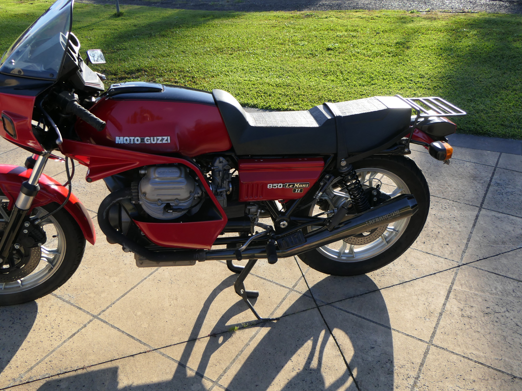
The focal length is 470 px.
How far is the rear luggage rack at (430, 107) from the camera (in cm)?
194.4
